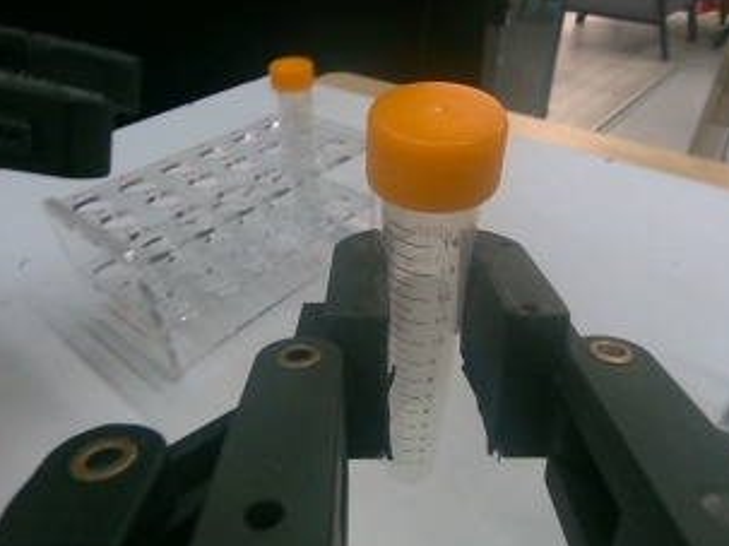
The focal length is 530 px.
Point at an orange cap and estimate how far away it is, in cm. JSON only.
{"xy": [434, 121], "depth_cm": 7.3}
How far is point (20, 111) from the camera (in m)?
0.140
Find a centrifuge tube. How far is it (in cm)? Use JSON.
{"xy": [289, 70], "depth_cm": 24.9}
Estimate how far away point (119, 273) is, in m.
0.264
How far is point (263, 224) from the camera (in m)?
0.273
